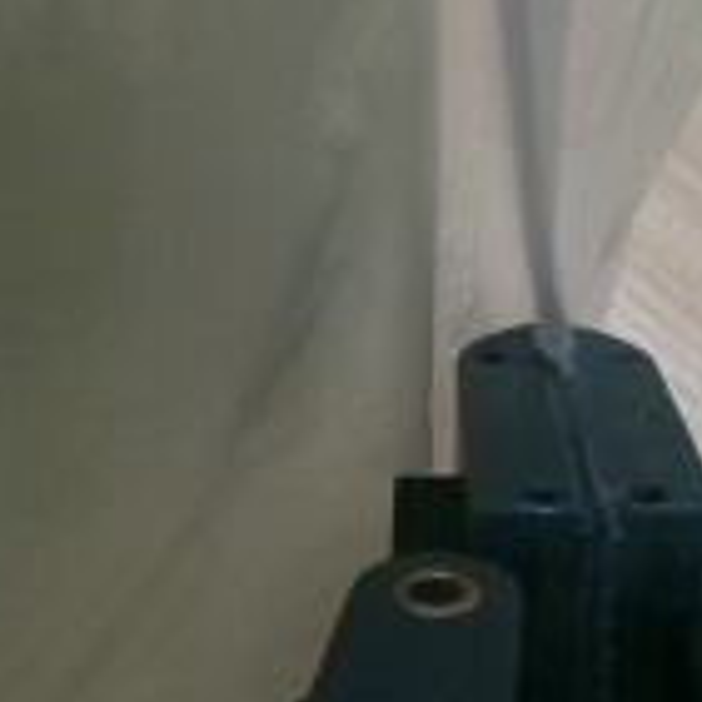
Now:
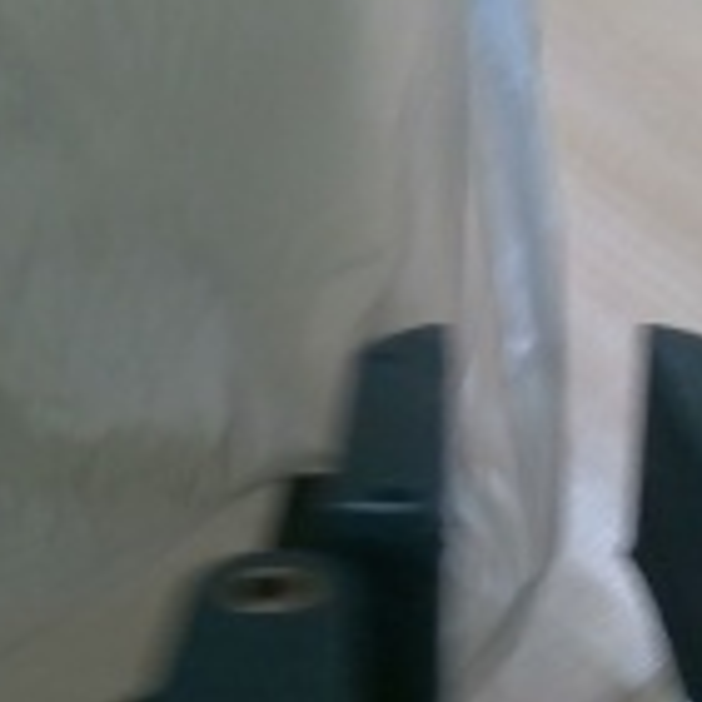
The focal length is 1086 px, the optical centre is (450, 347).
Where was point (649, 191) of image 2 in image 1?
[685, 280]
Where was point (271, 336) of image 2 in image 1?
[306, 414]
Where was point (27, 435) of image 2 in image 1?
[64, 505]
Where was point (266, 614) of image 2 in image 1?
on the gripper
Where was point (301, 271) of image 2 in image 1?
[337, 351]
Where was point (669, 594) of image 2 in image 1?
on the gripper
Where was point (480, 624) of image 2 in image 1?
out of view
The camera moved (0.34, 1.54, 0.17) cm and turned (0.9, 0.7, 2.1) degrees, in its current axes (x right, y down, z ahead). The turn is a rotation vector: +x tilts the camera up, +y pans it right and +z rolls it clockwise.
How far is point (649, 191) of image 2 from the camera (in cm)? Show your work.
Same point in image 1: (685, 280)
Lens distortion: small
With the camera's turn undone = (685, 280) rotated by (-0.9, -0.7, -2.1) degrees = (669, 289)
Parallax in y = 289 - 191 = 98 px
Pixels from centre = 289 - 347 = -58 px
Depth = (focal length * move down - pixels from centre * move ahead) / parallax = (1086 * 1.54 - (-58) * 0.17) / 98 = (1672.44 - (-9.86)) / 98 = 1682.3 / 98 = 17.2 cm
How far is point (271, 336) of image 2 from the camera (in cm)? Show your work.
Same point in image 1: (306, 414)
Lens distortion: small
With the camera's turn undone = (306, 414) rotated by (-0.9, -0.7, -2.1) degrees = (295, 437)
Parallax in y = 437 - 336 = 101 px
Pixels from centre = 437 - 347 = 90 px
Depth = (focal length * move down - pixels from centre * move ahead) / parallax = (1086 * 1.54 - 90 * 0.17) / 101 = (1672.44 - 15.3) / 101 = 1657.14 / 101 = 16.4 cm
